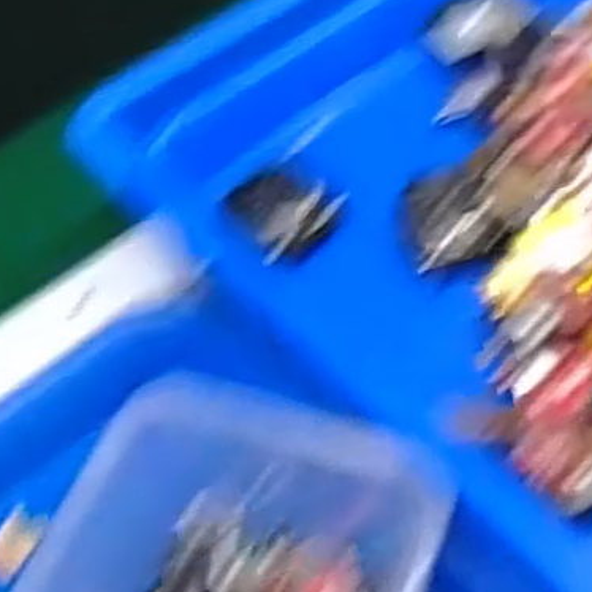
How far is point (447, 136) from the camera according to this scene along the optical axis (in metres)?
0.443

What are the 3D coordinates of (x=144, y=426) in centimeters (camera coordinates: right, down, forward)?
(-4.8, 4.1, 36.9)

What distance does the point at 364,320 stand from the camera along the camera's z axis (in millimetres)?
399

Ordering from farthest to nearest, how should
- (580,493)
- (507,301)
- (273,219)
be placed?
(273,219), (507,301), (580,493)

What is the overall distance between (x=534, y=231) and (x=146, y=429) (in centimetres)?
14.9

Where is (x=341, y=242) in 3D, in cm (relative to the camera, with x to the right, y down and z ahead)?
(1.7, -2.0, 41.8)

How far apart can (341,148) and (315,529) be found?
0.478 ft

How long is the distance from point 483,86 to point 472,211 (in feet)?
0.208

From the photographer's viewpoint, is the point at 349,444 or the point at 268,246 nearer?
the point at 349,444

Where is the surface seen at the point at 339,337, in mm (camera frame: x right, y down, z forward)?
(15, 15, 395)

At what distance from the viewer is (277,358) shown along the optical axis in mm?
385

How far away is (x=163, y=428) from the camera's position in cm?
37.2

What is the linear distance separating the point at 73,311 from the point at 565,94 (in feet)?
0.710

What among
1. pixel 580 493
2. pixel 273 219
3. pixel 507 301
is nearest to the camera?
pixel 580 493

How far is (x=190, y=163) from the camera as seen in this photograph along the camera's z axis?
1.411 feet

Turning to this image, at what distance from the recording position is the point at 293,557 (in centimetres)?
38.0

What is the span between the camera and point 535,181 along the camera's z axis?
0.403 m

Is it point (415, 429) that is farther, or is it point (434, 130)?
point (434, 130)

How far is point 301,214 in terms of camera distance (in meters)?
0.421

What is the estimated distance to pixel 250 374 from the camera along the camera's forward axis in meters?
0.381

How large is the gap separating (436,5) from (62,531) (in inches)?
10.44

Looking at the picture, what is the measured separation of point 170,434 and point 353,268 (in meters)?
0.092

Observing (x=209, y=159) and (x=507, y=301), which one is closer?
(x=507, y=301)
